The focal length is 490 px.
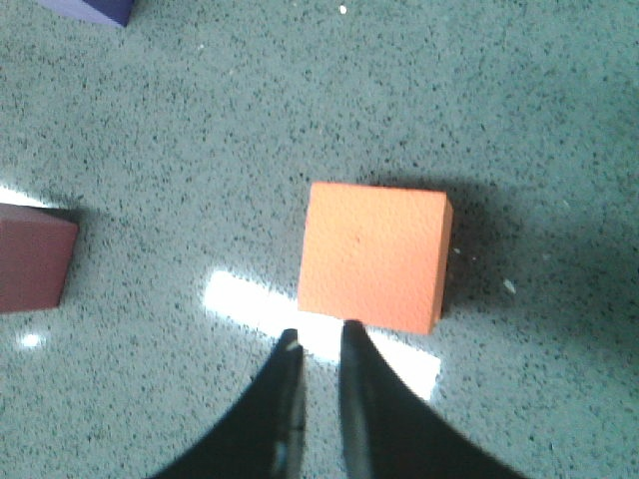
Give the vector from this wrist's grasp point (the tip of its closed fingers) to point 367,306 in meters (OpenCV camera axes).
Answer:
(0.019, 0.002, 0.092)

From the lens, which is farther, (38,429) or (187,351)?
(38,429)

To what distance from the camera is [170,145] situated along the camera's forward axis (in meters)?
0.32

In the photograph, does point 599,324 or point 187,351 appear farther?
point 187,351

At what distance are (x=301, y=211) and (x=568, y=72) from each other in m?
0.15

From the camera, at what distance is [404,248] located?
205mm

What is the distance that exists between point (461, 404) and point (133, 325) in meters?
0.20

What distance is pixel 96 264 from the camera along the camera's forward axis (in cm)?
32.6

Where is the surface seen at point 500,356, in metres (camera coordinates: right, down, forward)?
(0.092, 0.064, 0.247)

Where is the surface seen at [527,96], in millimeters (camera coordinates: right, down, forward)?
(107, -67, 252)

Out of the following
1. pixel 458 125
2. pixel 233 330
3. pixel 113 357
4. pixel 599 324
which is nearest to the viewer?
pixel 599 324

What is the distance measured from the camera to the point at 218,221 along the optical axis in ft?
0.99

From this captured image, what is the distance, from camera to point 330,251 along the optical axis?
21.5cm

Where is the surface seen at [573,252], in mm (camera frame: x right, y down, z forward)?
(125, 12, 240)

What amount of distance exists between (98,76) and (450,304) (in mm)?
271

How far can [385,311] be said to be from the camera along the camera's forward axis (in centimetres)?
20.5

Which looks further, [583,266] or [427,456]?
[583,266]

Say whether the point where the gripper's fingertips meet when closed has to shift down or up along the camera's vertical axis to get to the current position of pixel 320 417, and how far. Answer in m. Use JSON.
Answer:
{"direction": "down", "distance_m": 0.073}

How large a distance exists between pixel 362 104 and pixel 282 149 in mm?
54

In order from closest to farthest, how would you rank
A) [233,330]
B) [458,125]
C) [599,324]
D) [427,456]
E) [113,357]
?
[427,456], [599,324], [458,125], [233,330], [113,357]

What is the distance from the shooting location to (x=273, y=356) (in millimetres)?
96

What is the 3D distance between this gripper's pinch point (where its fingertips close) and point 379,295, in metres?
0.09

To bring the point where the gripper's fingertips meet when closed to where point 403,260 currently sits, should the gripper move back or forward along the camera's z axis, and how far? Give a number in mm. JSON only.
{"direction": "forward", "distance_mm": 88}

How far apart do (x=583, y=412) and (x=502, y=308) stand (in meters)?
0.06

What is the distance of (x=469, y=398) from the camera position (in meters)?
0.25

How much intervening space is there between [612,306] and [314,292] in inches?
5.59

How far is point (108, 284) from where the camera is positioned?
1.057 ft
